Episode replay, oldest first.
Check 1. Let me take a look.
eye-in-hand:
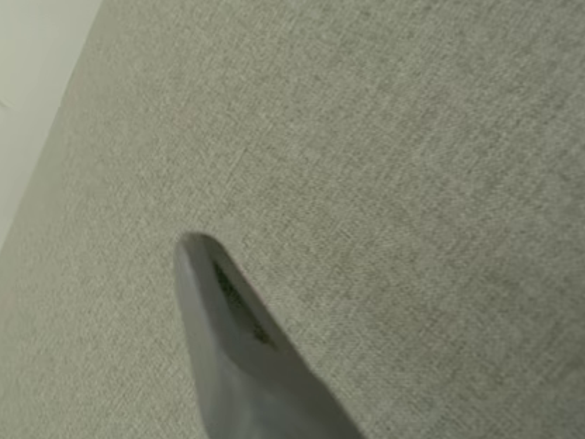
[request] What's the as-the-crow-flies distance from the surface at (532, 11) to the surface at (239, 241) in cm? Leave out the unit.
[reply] 10.1
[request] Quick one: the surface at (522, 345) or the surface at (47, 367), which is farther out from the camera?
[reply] surface at (47, 367)
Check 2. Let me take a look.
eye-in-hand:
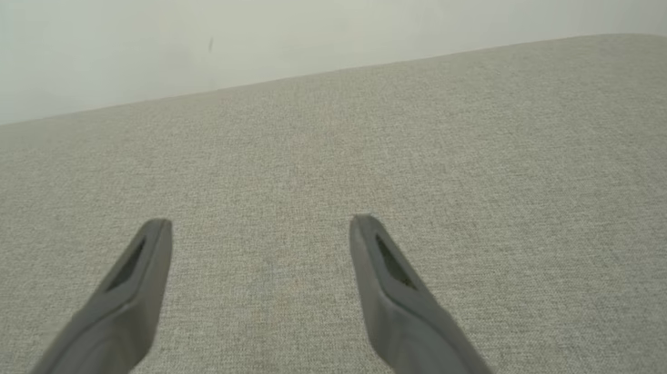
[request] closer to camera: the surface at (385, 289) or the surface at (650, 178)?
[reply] surface at (385, 289)
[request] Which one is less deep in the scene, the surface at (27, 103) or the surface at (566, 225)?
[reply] surface at (566, 225)
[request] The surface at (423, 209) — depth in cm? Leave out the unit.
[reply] 26.1
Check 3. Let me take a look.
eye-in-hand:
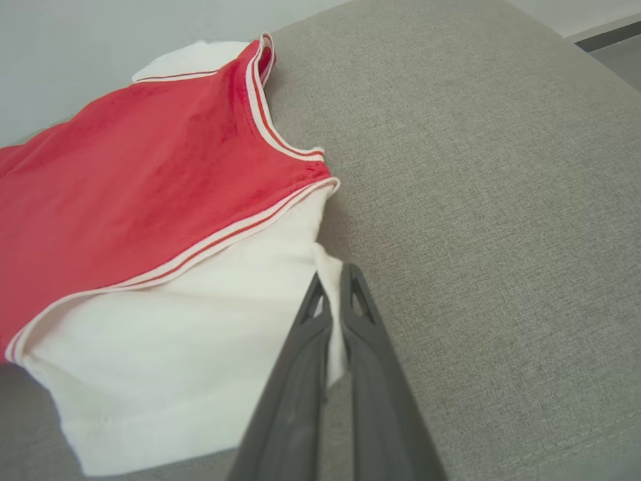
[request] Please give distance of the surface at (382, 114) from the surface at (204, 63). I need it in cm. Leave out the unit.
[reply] 19.0
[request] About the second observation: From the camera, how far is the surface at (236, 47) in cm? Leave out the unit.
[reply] 63.0
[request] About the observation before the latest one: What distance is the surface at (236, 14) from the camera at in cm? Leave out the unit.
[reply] 60.8
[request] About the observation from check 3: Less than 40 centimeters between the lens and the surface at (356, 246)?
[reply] yes
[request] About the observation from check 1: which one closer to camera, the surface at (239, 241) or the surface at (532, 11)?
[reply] surface at (532, 11)
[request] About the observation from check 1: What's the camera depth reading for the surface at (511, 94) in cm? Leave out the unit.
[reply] 17.4
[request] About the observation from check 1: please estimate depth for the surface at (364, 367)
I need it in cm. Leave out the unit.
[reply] 18.6
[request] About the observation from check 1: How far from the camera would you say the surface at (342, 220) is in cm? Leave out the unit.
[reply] 20.0
